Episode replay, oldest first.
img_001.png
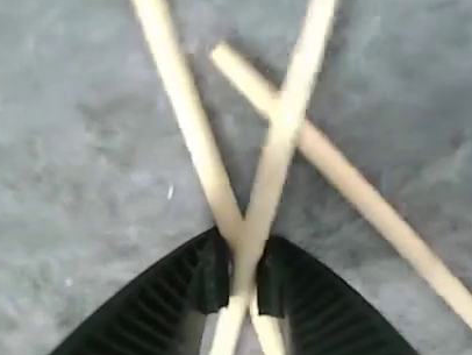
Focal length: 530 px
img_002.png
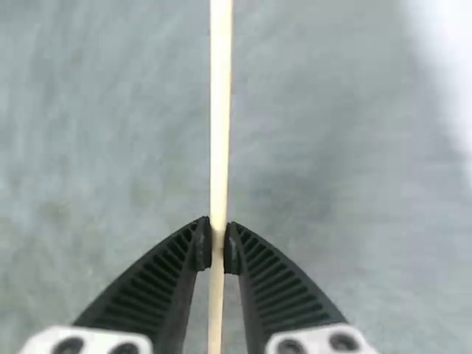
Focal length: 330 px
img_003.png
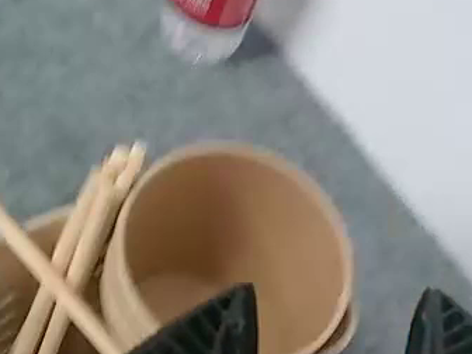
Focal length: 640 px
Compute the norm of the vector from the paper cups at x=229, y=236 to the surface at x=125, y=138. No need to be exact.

8 inches

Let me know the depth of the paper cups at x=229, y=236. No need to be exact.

10 inches

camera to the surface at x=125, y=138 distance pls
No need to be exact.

17 inches

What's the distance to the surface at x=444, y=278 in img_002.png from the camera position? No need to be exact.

13 inches

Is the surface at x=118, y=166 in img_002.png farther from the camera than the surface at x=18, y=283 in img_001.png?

Yep

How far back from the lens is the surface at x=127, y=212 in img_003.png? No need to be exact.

8 inches

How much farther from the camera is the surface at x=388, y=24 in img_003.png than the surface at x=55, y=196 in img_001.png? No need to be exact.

12 inches

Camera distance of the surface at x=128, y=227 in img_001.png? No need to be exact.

5 inches

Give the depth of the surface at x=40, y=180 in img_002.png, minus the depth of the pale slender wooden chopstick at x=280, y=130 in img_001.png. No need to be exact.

3 inches

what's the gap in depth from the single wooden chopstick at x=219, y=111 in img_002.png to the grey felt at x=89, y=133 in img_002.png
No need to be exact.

4 inches

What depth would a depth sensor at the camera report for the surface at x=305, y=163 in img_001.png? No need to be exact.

4 inches

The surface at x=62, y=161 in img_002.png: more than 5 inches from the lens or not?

Yep

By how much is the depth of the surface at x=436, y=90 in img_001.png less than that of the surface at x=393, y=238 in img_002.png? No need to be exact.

8 inches

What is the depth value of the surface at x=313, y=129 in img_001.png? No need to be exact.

4 inches

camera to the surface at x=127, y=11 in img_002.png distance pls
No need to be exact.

8 inches

